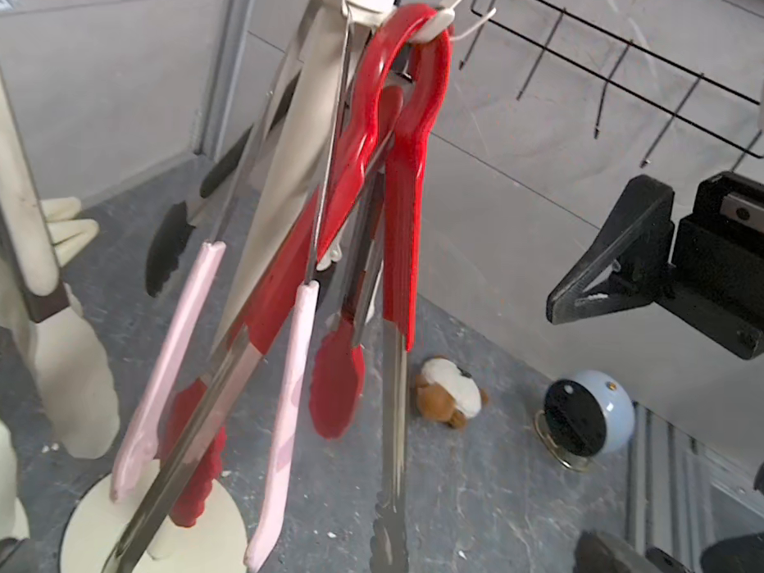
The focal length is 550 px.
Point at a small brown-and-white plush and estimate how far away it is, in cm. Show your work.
Location: (448, 397)
Edge pixels: (429, 419), (464, 370)
Size in pixels = sqrt((464 - 429)^2 + (419 - 370)^2) = 60 px
Actual size: about 6.6 cm
Distance = focal length * actual size / size in pixels = 550 * 6.6 / 60 = 60.5 cm
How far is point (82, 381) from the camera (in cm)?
26.7
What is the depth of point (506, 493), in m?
0.57
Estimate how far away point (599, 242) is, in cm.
25.8
